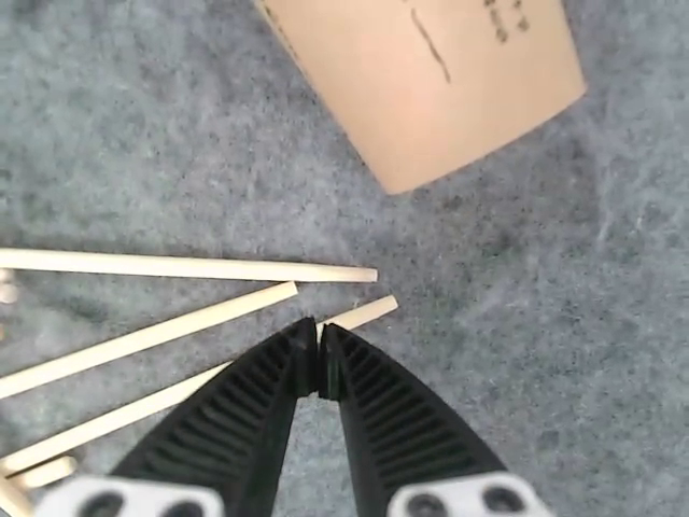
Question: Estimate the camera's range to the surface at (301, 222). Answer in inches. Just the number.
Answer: 5.8

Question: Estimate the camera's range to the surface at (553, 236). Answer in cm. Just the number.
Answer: 14.9

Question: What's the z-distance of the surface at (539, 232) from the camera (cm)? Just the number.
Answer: 14.9

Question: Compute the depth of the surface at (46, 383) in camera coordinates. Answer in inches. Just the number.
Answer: 5.7

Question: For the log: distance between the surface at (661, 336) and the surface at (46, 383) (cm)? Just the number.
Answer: 18.8

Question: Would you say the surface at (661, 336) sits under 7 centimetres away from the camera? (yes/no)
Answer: No.

